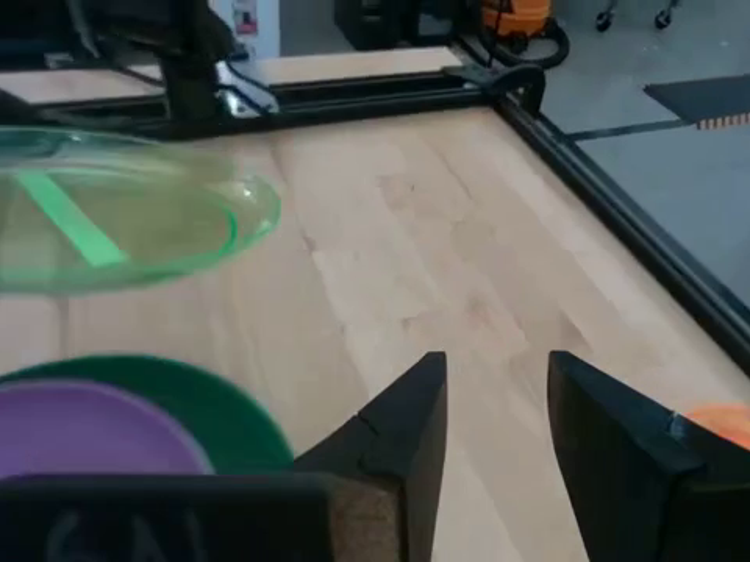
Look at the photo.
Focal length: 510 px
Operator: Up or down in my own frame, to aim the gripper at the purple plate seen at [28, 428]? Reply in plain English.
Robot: To aim directly at the purple plate seen at [28, 428], the end effector must shift, in its own frame, down.
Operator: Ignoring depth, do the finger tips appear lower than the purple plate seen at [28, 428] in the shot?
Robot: No.
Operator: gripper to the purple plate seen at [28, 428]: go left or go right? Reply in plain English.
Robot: With the gripper as reference, the purple plate seen at [28, 428] sits to the left.
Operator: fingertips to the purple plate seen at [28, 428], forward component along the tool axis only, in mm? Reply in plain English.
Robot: The forward distance from the fingertips along the gripper's axis to the purple plate seen at [28, 428] is 107 mm.
